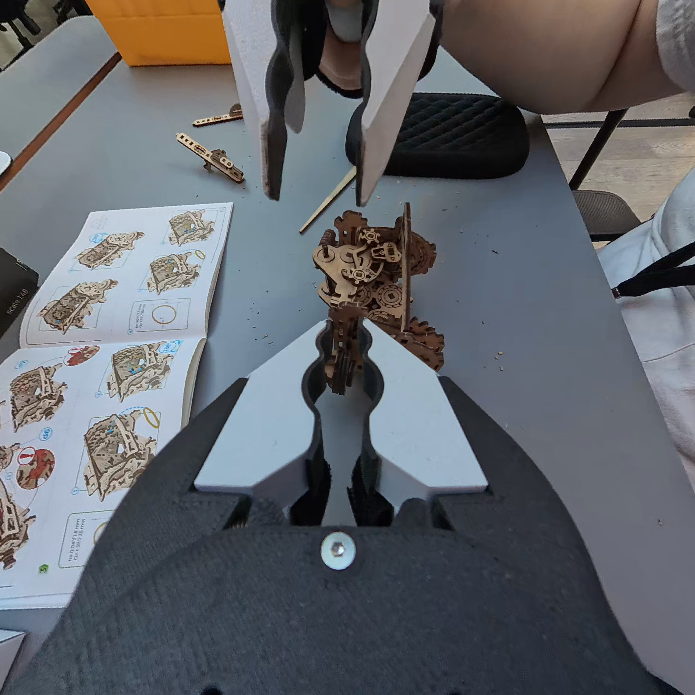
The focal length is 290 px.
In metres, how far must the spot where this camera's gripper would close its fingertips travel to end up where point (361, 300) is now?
0.02

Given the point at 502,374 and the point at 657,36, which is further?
the point at 657,36

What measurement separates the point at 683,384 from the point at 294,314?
11.08 inches

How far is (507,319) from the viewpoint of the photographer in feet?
0.71

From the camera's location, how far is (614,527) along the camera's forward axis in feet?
0.51

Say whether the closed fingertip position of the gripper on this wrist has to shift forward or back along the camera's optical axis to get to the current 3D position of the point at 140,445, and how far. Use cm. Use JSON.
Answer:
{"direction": "forward", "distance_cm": 2.2}

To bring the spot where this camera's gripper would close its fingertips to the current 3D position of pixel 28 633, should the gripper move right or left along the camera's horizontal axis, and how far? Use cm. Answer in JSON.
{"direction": "left", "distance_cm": 15.8}

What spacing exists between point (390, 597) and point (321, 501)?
133 mm

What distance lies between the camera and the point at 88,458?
17.3 cm

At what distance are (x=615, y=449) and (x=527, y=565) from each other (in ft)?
0.58

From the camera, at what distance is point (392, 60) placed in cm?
10.5

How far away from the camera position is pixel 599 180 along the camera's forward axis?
1333 millimetres

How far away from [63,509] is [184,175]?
1.018 feet

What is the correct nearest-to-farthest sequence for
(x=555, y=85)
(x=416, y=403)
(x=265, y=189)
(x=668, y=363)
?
(x=416, y=403)
(x=265, y=189)
(x=668, y=363)
(x=555, y=85)

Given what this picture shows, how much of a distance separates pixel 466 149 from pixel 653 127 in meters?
2.12

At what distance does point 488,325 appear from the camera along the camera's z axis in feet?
0.70

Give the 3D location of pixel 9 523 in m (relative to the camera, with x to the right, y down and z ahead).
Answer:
(-0.189, 0.098, 0.163)

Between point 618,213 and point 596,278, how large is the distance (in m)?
0.33

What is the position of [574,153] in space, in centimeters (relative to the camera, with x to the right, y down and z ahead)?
(112.0, -95.8, 143.8)

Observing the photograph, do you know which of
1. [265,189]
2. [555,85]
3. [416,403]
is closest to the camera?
[416,403]

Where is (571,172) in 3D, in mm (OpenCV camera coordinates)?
(1053, -823, 1372)

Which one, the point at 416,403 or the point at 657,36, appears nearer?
the point at 416,403

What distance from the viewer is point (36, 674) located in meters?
0.04

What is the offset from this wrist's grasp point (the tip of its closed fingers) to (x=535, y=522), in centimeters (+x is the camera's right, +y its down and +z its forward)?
(3.8, 4.9, -9.5)

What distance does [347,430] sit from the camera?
184 mm

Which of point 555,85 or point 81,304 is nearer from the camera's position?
point 81,304

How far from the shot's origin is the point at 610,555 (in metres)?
0.15
